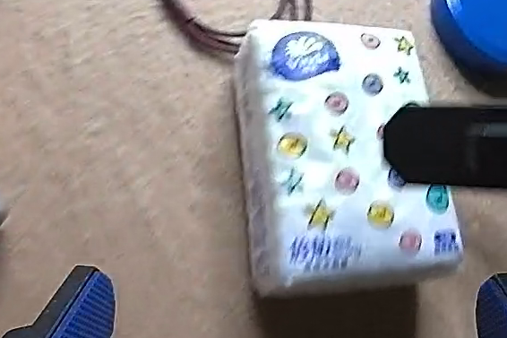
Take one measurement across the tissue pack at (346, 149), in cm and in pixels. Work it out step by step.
Physical size ≈ 7.6 cm
Endpoints: (336, 23), (359, 290)
Size in the image = √((359 − 336)² + (290 − 23)²) = 268 px
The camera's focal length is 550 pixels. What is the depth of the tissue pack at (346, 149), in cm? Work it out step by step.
Depth = focal length × physical size / size in the image = 550 × 7.6 / 268 = 15.6 cm
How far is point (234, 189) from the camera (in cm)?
16.1
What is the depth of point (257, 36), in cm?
15.5
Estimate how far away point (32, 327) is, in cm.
8.8
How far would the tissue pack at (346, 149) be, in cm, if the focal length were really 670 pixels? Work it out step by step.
Depth = focal length × physical size / size in the image = 670 × 7.6 / 268 = 19.0 cm
